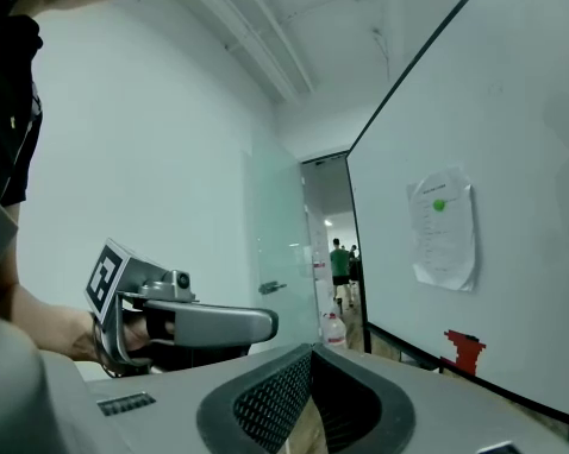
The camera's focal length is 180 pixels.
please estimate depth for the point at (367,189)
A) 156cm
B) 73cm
B

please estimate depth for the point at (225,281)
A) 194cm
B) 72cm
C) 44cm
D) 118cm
D

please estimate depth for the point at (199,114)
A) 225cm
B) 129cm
B

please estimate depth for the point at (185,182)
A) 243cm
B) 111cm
B

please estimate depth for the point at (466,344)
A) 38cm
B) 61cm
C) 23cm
C

